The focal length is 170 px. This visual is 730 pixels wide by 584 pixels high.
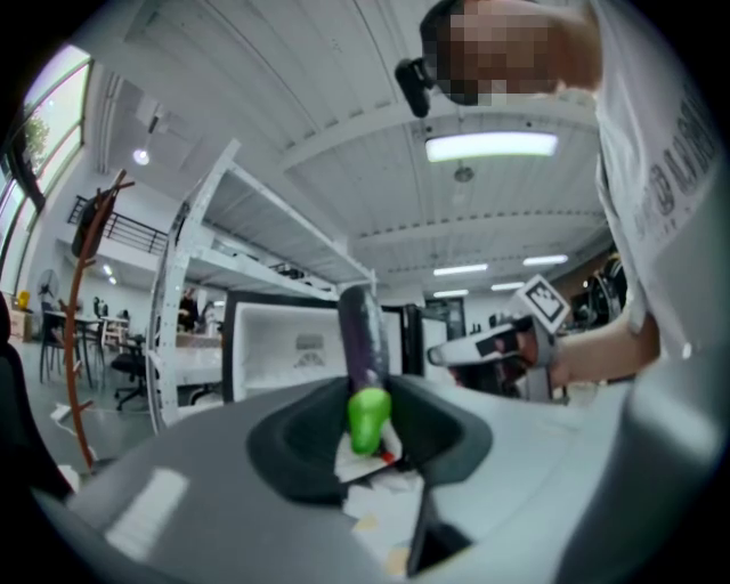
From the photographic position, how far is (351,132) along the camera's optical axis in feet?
3.584

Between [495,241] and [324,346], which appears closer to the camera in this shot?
[324,346]

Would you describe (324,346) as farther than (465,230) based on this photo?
No

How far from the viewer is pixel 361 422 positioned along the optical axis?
0.281 feet

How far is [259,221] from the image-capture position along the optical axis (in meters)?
0.942

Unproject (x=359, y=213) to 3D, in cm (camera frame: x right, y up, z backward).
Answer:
(-10.1, 114.7, -240.7)

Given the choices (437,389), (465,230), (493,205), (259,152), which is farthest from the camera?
(465,230)

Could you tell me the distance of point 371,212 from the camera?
239.3 cm

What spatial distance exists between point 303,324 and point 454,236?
3.188 m

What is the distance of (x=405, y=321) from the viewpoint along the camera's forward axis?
443 mm

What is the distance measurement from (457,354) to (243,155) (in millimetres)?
1976

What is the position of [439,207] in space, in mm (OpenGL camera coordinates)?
(1038, 1203, -2195)

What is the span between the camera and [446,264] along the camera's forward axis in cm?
396.4

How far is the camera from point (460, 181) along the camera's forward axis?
132.0 centimetres

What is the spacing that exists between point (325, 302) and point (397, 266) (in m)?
4.104

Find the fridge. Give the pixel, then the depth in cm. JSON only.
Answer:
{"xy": [280, 341], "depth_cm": 46.5}

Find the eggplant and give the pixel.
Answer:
(363,332)

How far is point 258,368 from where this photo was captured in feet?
1.337

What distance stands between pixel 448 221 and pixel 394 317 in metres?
2.678
